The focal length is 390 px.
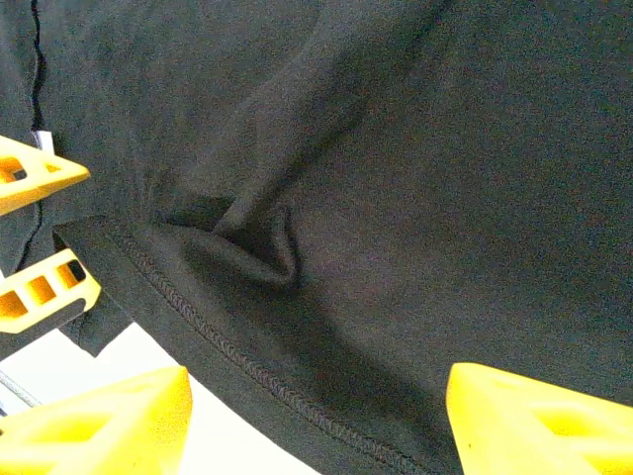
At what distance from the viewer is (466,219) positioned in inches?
5.45

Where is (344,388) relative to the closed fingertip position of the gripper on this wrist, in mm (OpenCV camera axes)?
(12, 25, 64)

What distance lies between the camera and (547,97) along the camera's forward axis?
0.404ft

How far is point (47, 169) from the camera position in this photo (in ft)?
0.536

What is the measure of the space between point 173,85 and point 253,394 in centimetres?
15.8

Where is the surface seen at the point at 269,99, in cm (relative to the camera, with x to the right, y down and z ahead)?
(-1.8, -5.9, 16.4)

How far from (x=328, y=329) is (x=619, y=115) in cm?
12.5

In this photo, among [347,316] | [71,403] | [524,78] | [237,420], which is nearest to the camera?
[71,403]

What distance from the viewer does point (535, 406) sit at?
0.070 metres

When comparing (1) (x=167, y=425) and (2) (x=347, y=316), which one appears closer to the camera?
(1) (x=167, y=425)

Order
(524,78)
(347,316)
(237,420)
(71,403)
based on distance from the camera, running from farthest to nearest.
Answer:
(237,420) → (347,316) → (524,78) → (71,403)

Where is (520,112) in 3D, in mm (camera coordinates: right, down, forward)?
(69, -42, 127)

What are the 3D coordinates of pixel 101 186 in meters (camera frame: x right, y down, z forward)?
(-0.132, -0.033, 0.242)

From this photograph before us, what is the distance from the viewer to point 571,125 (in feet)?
0.396

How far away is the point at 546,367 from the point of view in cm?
13.0

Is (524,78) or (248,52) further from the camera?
(248,52)

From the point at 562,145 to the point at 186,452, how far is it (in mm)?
238

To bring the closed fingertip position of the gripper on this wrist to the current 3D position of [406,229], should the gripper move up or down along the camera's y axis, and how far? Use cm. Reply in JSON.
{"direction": "up", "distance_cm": 3.9}

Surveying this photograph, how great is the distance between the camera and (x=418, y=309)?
149 mm

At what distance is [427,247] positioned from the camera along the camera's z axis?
14.6 cm

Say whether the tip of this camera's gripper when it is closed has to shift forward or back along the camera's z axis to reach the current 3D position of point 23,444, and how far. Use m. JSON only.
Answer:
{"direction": "back", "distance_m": 0.033}

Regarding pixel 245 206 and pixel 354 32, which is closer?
pixel 354 32

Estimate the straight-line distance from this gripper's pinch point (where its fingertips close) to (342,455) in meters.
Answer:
0.069

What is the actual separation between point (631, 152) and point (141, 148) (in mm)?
219

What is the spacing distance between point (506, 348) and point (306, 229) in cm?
9.0

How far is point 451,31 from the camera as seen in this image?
0.132 meters

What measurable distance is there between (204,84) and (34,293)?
120 mm
